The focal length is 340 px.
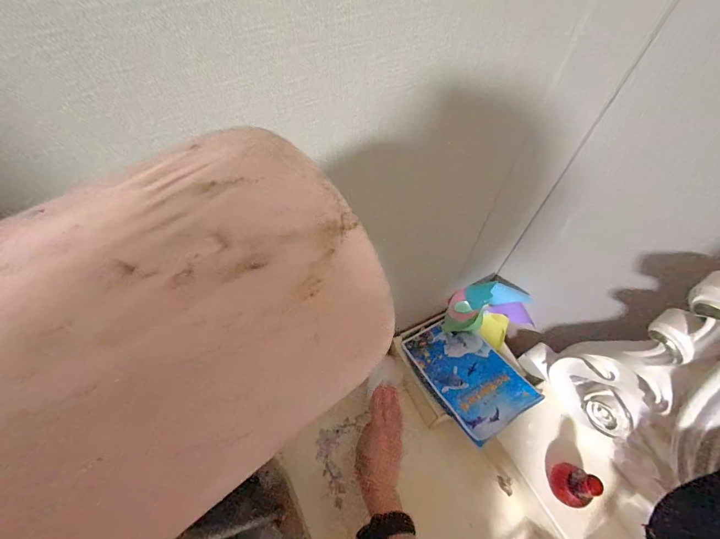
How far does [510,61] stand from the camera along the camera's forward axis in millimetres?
266

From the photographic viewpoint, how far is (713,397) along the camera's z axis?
30.9cm

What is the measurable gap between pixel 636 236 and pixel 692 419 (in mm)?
197

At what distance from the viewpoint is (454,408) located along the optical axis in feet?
1.753

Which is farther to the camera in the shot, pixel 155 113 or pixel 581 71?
pixel 581 71

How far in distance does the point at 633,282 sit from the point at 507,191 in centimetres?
19.3

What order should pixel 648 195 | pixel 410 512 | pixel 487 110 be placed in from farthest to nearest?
pixel 410 512 > pixel 648 195 > pixel 487 110

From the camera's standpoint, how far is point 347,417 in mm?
605

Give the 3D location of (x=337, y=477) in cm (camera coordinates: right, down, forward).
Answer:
(-3.8, 34.4, 55.4)

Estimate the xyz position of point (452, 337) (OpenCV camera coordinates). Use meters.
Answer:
(0.171, 0.125, 0.619)

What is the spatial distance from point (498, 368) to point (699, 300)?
0.317 meters

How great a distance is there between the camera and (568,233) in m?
0.471

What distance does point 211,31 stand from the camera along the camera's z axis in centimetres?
15.3

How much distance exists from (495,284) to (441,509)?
0.384 metres

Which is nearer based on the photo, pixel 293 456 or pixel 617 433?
pixel 617 433

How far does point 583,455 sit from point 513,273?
0.288 m

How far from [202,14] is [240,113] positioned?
47 millimetres

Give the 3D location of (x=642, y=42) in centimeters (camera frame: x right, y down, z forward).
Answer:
(26.3, -21.1, 31.3)

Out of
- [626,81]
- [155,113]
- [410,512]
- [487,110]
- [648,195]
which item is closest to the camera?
[155,113]

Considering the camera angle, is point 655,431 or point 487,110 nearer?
point 487,110

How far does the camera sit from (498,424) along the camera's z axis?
1.668 ft

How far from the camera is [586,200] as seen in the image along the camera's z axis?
428 millimetres

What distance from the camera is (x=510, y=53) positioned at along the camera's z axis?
26.0 cm
